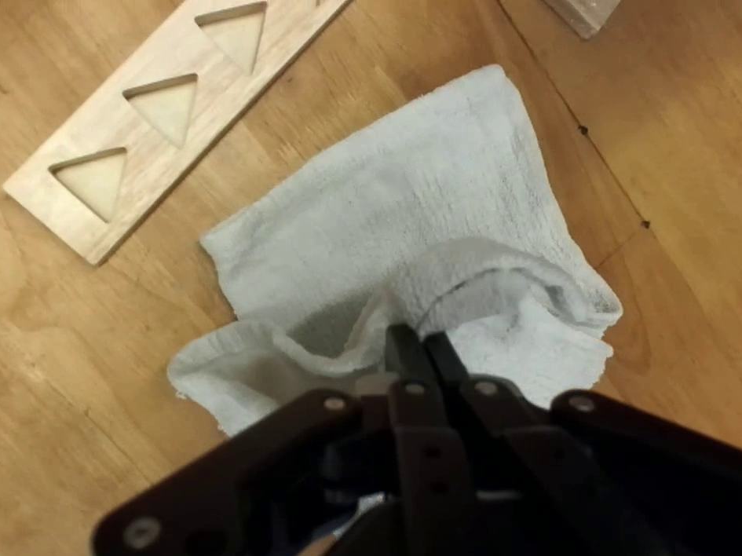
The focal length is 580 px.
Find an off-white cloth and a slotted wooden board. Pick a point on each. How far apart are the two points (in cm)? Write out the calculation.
Off-white cloth: pixel (407, 232), depth ≈ 30.5 cm
Slotted wooden board: pixel (187, 83), depth ≈ 27.7 cm
Difference across the image ≈ 13.0 cm
Depth difference = 30.5 - 27.7 = 2.8 cm
Distance = sqrt(difference across the image^2 + depth difference^2) = sqrt(13.0^2 + 2.8^2) = 13.3 cm
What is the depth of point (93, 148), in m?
0.27
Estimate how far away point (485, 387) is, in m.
0.13
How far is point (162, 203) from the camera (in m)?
0.28
